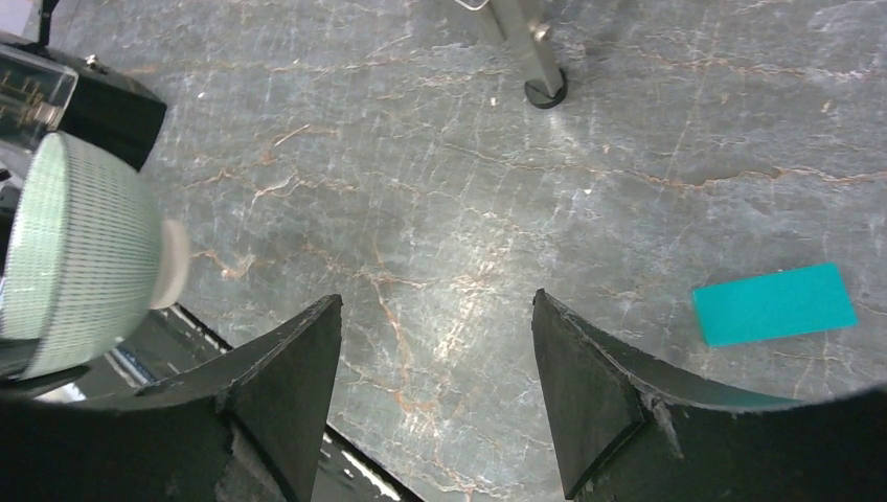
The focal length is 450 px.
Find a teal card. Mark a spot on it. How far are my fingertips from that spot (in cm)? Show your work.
Where the fingertips would meet: at (436, 303), depth ≈ 15.0 cm
Teal card: at (793, 302), depth ≈ 17.4 cm
Ahead = object depth − fingertip depth = 17.4 − 15.0 = 2.4 cm
Right of the fingertips ≈ 13.8 cm
Down from the fingertips ≈ 0.3 cm
Straight-line distance = √(ahead² + right² + down²) = √(2.4² + 13.8² + 0.3²) = 14.0 cm
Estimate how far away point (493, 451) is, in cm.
24.0
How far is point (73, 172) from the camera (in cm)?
17.7
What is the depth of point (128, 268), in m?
0.188
